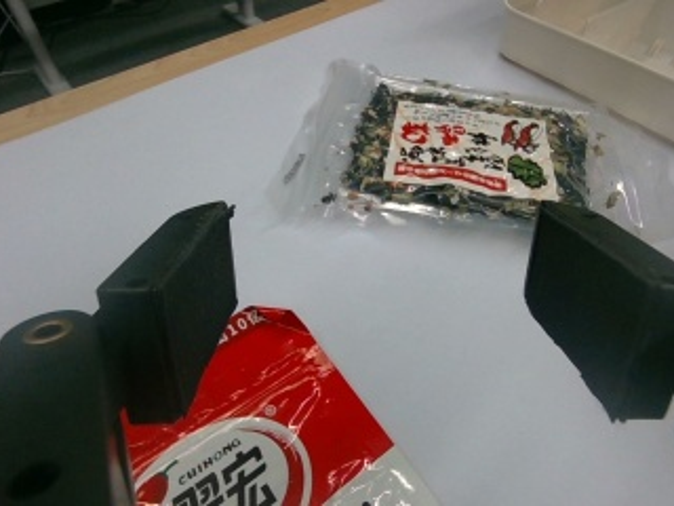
**Question:** Find the depth of the surface at (150,190).
**Answer:** Approx. 0.325 metres.

**Question:** Which lies at the greater depth: the surface at (232,93) or the surface at (361,420)?
**Answer:** The surface at (232,93).

**Question:** Depth check: is the surface at (456,66) in front of the surface at (247,346) from the camera's point of view? Write 1 for yes and 0 for no.
**Answer:** 0

**Question:** When you look at this picture and think about how far things are from the camera, which would you say is nearer, the surface at (443,327) or the surface at (306,477)?
**Answer:** The surface at (306,477).

**Question:** distance the surface at (306,477) and the surface at (456,66)
**Answer:** Approx. 0.387 metres.

